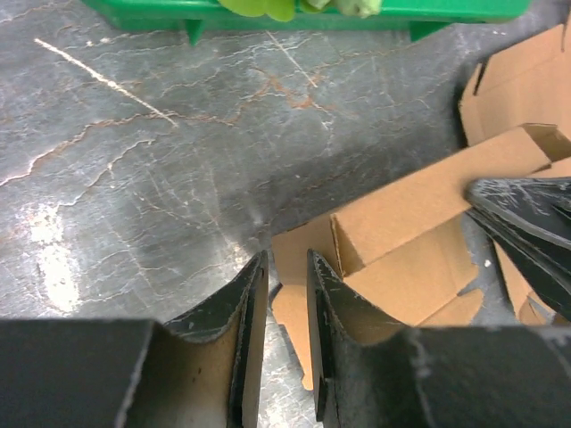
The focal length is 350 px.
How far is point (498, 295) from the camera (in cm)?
31.2
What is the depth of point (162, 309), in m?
0.188
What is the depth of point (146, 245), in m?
0.182
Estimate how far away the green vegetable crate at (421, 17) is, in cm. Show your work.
Actual size ≈ 21.5 cm
Edge pixels: (110, 22), (500, 22)
Size in pixels = 500 − 110 = 390 px
Distance from the camera = focal length × actual size / size in pixels = 350 × 21.5 / 390 = 19.3 cm
